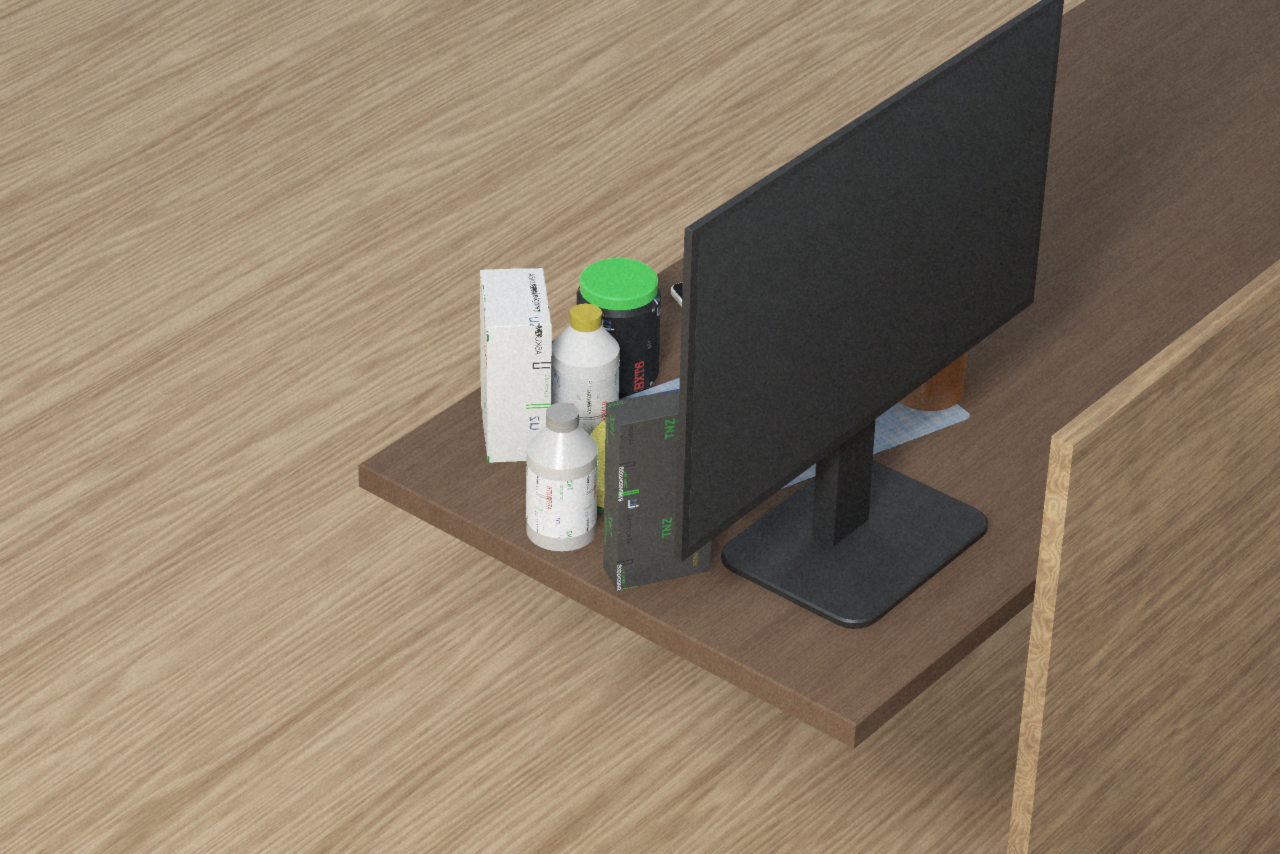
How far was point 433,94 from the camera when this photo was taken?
5353mm

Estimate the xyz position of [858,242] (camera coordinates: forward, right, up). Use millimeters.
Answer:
(2992, 188, 159)

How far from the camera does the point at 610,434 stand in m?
3.078

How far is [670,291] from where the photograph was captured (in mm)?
3564

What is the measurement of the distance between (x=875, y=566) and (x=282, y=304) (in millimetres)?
1859

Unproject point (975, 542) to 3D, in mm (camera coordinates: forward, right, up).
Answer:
(3217, 311, -107)

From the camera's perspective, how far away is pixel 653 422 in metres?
3.057

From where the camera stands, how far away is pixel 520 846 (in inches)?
155.41

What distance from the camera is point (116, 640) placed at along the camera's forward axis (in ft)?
13.907

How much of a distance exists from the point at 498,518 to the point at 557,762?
886 mm

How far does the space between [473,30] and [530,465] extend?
2.459 meters

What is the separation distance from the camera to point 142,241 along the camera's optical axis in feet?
16.366

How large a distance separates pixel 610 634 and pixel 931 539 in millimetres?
1114

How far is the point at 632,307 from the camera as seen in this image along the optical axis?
10.980 feet

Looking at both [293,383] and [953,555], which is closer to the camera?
[953,555]

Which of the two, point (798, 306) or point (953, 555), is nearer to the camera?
point (798, 306)

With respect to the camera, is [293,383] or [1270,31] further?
[293,383]
